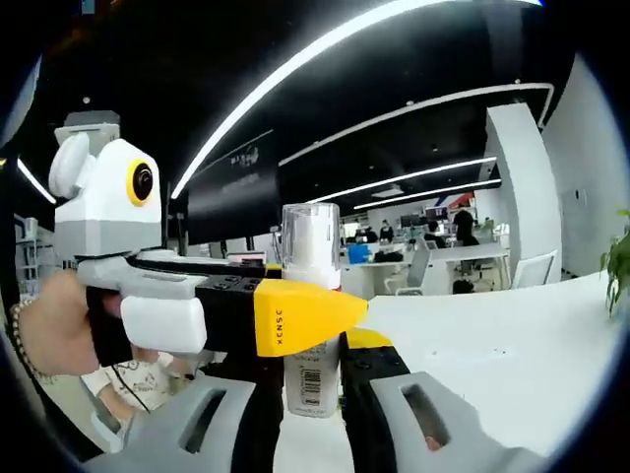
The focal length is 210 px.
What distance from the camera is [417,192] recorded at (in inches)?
199.22

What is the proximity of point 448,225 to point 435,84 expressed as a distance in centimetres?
338.3

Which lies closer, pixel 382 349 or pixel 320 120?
pixel 382 349

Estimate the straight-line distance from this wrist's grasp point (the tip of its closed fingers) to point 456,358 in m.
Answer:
0.564

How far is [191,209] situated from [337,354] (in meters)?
1.023

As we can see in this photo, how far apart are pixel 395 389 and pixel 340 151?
3941 millimetres

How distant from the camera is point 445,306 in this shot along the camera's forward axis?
791 mm

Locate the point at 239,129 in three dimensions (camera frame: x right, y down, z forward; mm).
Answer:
(-1046, -1554, 2597)

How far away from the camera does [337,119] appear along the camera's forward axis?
2.645 meters

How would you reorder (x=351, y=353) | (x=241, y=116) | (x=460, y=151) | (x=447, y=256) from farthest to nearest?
(x=460, y=151)
(x=447, y=256)
(x=241, y=116)
(x=351, y=353)

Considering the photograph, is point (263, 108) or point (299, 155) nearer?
point (263, 108)

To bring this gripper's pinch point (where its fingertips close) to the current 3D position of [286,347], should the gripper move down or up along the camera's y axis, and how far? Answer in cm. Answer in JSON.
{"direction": "up", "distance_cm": 1.7}

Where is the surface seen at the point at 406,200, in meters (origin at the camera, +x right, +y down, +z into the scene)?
(2.548, -0.991, 5.188)

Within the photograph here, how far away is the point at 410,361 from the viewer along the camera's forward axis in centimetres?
47.8

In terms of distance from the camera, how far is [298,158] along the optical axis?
12.267ft

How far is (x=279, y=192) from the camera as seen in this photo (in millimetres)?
632

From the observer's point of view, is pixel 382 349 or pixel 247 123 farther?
pixel 247 123

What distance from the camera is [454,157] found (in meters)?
3.666

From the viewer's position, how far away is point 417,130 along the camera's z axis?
2916 millimetres

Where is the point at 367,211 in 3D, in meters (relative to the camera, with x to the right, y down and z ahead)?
(1.493, -0.691, 5.435)

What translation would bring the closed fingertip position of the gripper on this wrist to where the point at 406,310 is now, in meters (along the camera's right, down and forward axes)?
(0.438, 0.298, 0.753)

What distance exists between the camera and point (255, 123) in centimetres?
253.6

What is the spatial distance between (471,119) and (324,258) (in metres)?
4.070

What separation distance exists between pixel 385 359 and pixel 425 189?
235.46 inches

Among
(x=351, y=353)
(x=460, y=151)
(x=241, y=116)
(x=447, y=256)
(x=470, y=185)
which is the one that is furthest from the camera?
(x=470, y=185)

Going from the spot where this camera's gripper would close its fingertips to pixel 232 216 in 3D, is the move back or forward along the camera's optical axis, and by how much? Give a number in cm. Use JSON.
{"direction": "forward", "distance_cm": 59.4}

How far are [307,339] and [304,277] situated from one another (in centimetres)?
3.2
